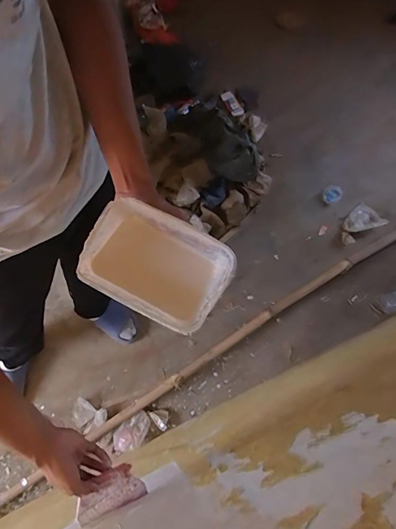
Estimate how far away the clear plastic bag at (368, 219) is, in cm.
152.9
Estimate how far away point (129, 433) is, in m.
1.219
